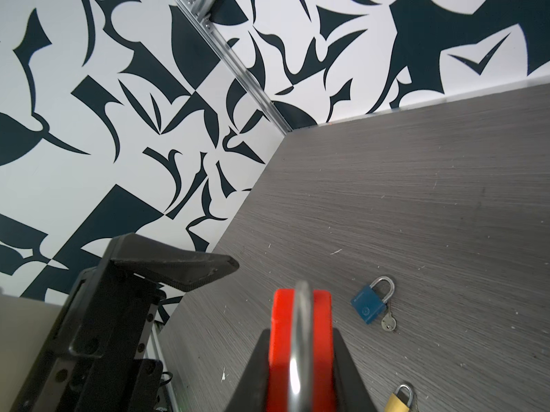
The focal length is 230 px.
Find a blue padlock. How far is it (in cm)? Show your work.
Location: (367, 304)
Edge pixels: (358, 313), (393, 281)
Size in the image = √((393 - 358)² + (313 - 281)²) = 47 px
Real size ≈ 6.4 cm
Depth = focal length · real size / size in the image = 230 · 6.4 / 47 = 31.3 cm
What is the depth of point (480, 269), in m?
0.268
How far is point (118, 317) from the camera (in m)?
0.155
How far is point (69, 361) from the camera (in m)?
0.134
